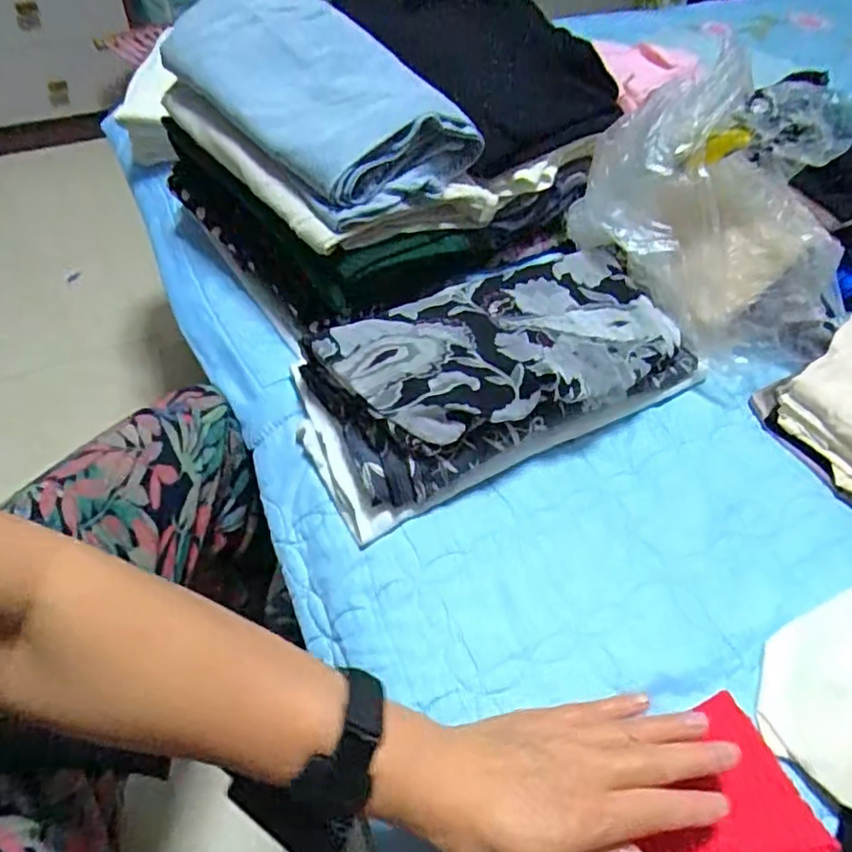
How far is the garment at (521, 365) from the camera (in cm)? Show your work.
Opposite edges: (341, 439), (648, 297)
Actual span ≈ 29.9 cm
Apparent span = sqrt((648 - 341)^2 + (439 - 297)^2) = 338 px
Focal length ≈ 650 px
Depth = focal length * actual span / apparent span = 650 * 29.9 / 338 = 57.5 cm
